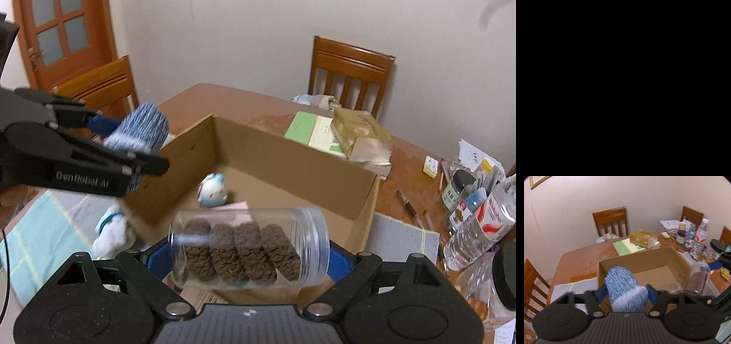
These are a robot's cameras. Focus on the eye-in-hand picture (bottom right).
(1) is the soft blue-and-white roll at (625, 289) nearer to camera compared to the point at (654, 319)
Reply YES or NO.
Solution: NO
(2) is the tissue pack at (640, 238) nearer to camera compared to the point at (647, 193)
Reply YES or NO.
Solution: YES
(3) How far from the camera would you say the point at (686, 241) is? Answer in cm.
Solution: 46.3 centimeters
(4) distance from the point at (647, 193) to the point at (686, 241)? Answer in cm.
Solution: 86.8 centimeters
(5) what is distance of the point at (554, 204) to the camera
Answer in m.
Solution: 0.720 meters
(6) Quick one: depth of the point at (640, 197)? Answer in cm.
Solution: 96.1 centimeters
